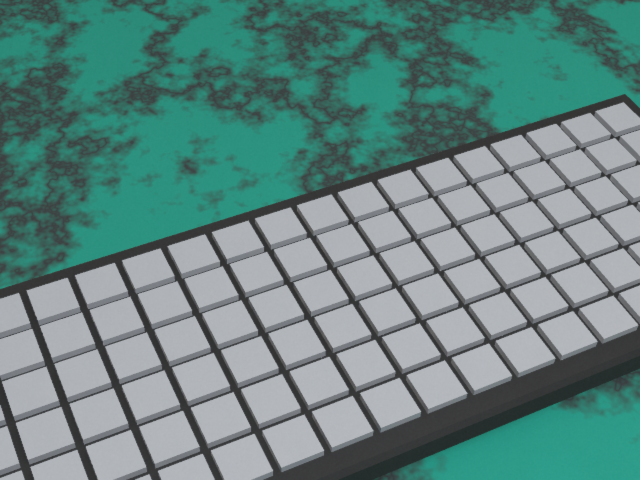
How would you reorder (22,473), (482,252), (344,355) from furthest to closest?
(482,252) → (344,355) → (22,473)

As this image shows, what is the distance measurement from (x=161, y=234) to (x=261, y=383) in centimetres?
10.1

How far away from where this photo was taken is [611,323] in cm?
40.3

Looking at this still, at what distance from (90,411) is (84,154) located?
154mm

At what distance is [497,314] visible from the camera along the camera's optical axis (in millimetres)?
404

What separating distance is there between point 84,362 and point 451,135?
0.210 meters

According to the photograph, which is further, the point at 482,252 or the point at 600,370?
the point at 482,252

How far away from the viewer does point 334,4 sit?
0.570 metres

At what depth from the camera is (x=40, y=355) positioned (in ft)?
1.261

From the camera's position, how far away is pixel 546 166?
462 mm

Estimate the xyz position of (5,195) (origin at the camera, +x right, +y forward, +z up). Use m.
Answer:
(-0.138, 0.463, 0.020)

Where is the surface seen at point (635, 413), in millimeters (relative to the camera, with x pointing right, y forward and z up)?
(118, 395, -65)

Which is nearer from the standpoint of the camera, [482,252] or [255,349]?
[255,349]

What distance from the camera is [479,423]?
0.378 meters

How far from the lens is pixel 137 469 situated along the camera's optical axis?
0.354 metres

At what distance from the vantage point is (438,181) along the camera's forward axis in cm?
45.3

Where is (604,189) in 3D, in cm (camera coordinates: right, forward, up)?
(12.2, 45.3, 2.2)

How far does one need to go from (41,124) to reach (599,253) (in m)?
0.260

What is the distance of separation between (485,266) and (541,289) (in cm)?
2.5

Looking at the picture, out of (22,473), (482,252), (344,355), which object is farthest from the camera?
(482,252)

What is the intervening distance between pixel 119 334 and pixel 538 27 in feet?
0.967

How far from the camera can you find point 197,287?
0.409 meters
